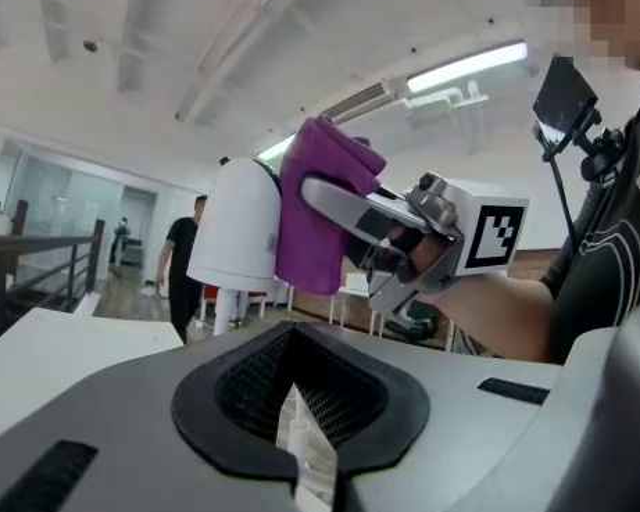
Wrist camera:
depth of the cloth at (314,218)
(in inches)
6.9
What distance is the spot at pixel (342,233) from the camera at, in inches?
7.2
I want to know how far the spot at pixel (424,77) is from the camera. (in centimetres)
150.2
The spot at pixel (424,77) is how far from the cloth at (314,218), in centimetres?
235.2
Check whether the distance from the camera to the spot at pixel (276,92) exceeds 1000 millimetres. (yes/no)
yes
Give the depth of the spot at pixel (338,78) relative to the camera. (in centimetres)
219.1
